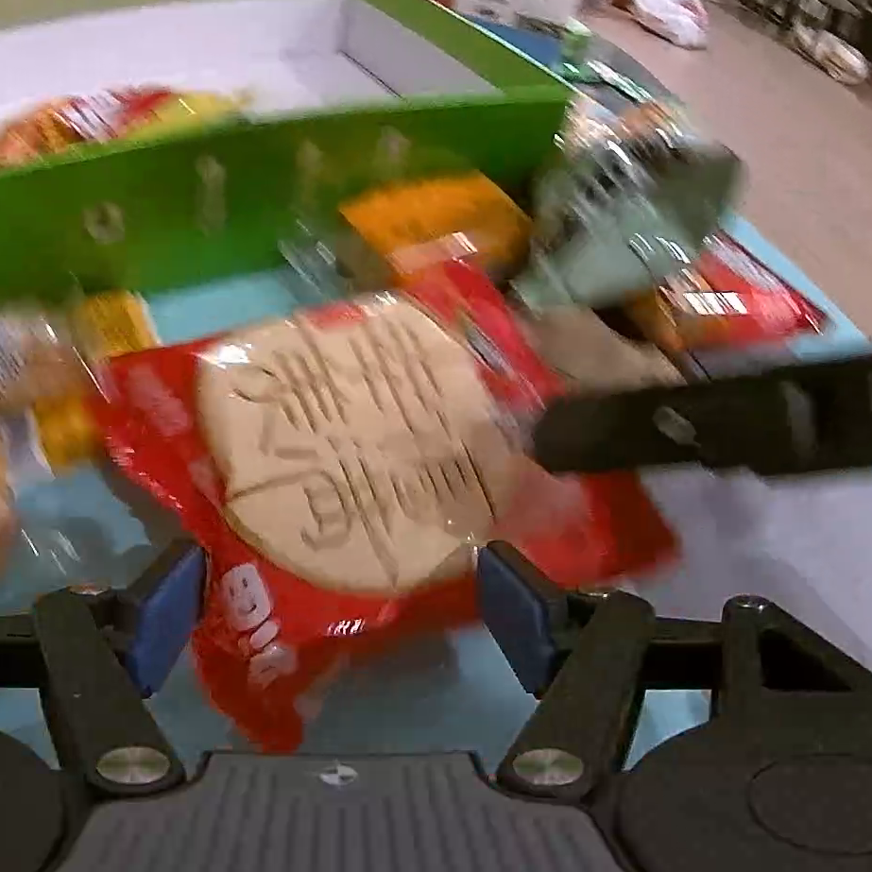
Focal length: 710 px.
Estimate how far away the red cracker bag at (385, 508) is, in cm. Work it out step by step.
Actual size ≈ 8.2 cm
Opposite edges: (290, 319), (446, 627)
Size in the image = √((446 − 290)² + (627 − 319)²) = 345 px
Depth = focal length × actual size ÷ size in the image = 710 × 8.2 ÷ 345 = 16.9 cm
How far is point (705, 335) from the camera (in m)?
0.25
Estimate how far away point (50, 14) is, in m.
0.33
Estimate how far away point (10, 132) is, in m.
0.22
